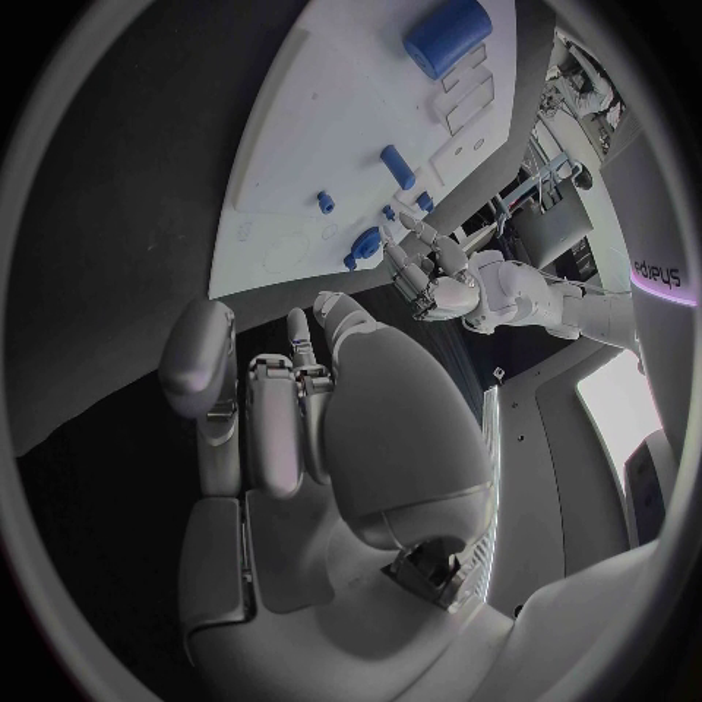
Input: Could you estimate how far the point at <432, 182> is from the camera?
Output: The camera is 25.5 centimeters from the point at <432, 182>.
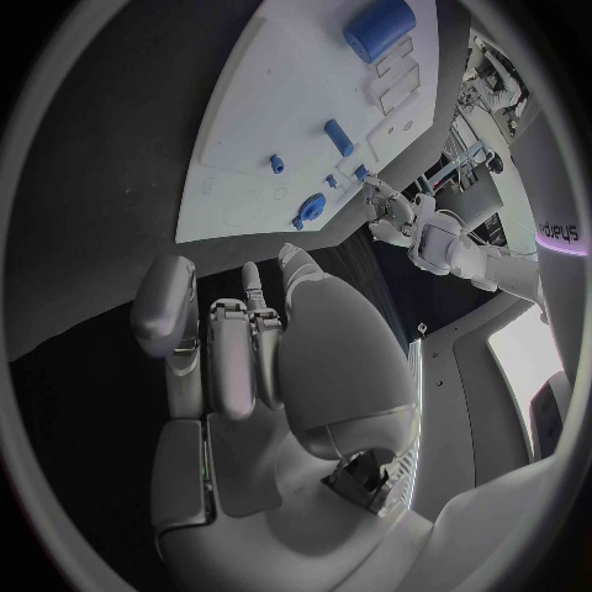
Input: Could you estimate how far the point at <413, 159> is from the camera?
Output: The camera is 36.8 centimeters from the point at <413, 159>.
